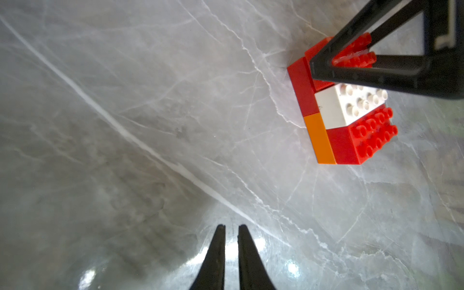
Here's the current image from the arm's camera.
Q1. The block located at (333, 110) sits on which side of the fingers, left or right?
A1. Right

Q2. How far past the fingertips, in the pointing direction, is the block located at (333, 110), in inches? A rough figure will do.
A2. About 3 inches

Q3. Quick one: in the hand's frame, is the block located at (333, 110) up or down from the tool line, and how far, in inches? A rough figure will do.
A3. Up 2 inches

